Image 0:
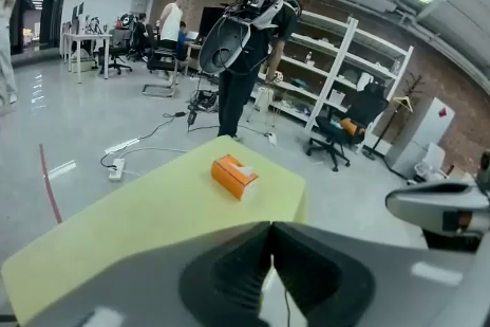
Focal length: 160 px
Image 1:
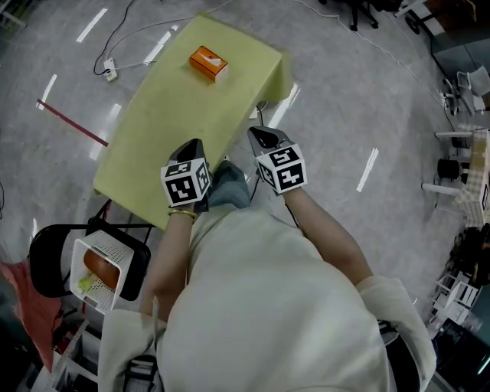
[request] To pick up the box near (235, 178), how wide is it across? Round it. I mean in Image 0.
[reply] Somewhere near 10 centimeters.
